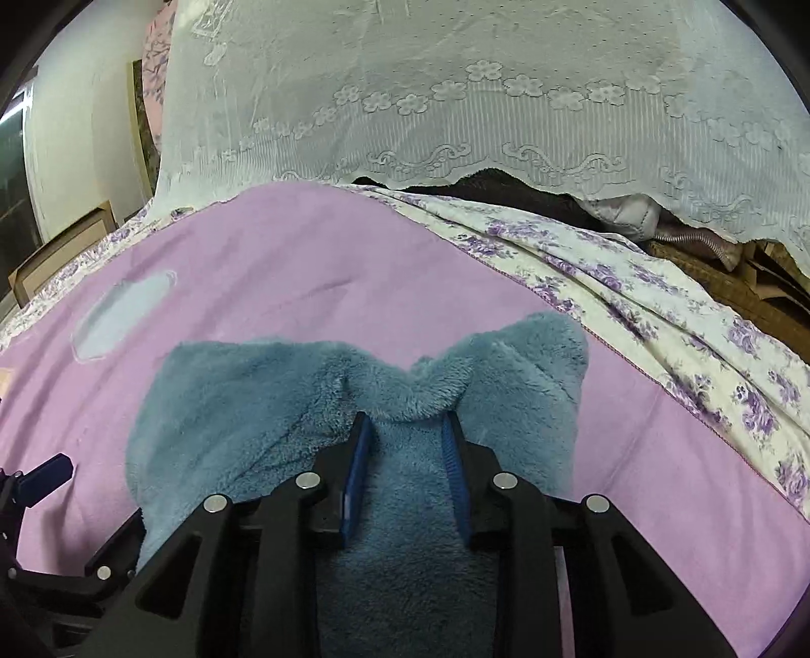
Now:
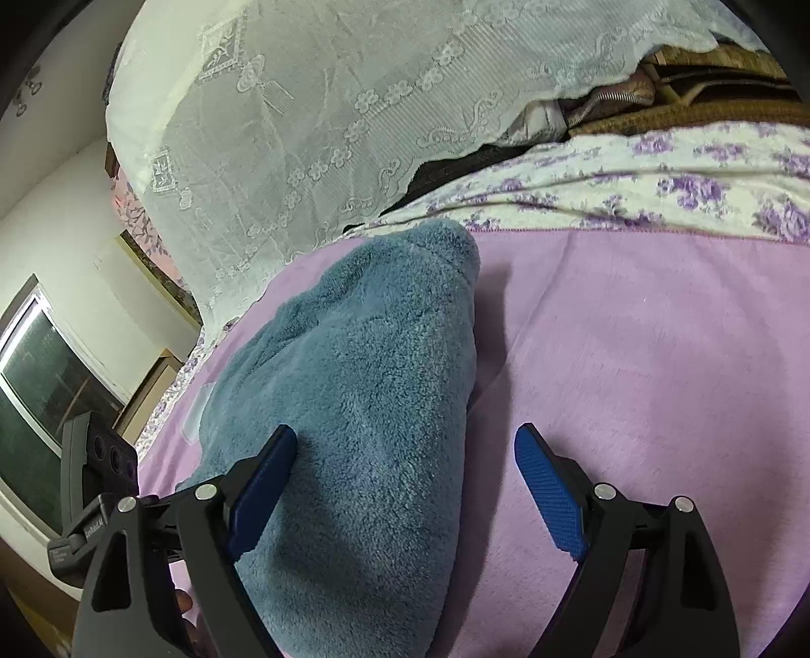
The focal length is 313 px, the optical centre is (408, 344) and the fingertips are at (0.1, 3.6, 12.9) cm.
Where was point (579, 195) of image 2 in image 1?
[676, 348]
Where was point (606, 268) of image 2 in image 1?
[677, 455]
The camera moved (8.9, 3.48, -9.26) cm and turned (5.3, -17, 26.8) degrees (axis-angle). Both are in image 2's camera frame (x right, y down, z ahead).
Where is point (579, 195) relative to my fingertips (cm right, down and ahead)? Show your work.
Same point in image 1: (676, 348)
Lens distortion: too large to triangulate
Depth: about 20.6 cm
Right of the camera: about 14.0 cm
Down from the camera: about -12.2 cm
From the fingertips = (right, down, depth) - fingertips = (14.0, -12.2, 20.6) - (0.1, 3.6, 12.9) = (13.9, -15.8, 7.7) cm
Would closing now pinch that exact spot? no
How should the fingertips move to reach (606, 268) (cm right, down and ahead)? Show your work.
Same point in image 1: (677, 455)
Lens distortion: too large to triangulate
Depth: about 16.0 cm
Right of the camera: about 12.1 cm
Down from the camera: about -4.7 cm
From the fingertips = (right, down, depth) - fingertips = (12.1, -4.7, 16.0) - (0.1, 3.6, 12.9) = (12.0, -8.3, 3.1) cm
Would closing now pinch that exact spot? no
